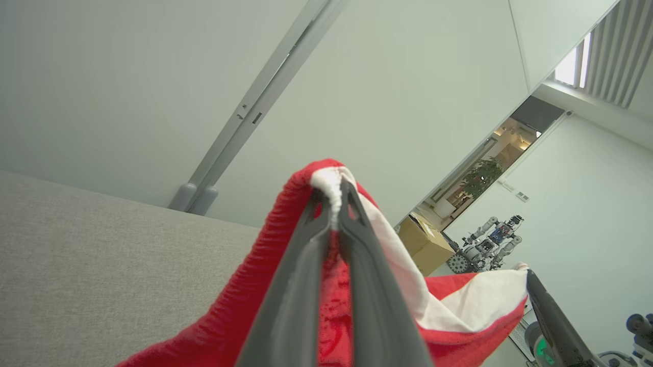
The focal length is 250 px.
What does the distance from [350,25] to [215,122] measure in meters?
0.373

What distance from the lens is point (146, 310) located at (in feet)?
0.751

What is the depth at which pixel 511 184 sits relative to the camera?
320.5 cm

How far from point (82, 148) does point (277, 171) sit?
426 millimetres

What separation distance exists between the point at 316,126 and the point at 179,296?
523mm

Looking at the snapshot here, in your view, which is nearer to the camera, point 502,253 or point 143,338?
point 143,338

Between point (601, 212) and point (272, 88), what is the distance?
3.808m

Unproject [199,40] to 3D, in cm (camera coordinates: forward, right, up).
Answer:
(42.5, -22.0, 23.9)

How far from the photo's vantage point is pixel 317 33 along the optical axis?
0.527m

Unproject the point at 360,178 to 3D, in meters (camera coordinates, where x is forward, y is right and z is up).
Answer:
(0.916, 0.127, -0.008)

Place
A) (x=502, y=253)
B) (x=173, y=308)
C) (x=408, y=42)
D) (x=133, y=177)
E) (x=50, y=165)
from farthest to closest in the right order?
(x=502, y=253), (x=408, y=42), (x=133, y=177), (x=50, y=165), (x=173, y=308)

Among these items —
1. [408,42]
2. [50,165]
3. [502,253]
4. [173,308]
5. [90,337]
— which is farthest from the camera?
[502,253]

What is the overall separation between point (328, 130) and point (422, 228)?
0.784 meters

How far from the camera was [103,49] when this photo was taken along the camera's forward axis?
36.1 cm

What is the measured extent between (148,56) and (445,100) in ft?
2.782

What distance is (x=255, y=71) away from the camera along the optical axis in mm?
517

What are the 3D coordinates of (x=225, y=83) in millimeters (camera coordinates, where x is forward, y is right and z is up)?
(503, -205, 189)

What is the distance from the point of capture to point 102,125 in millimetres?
429

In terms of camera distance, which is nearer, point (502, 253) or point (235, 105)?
point (235, 105)

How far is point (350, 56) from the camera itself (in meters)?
0.607

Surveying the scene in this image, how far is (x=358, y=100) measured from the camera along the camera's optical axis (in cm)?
70.1

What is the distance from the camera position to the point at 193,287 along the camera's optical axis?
0.915 feet
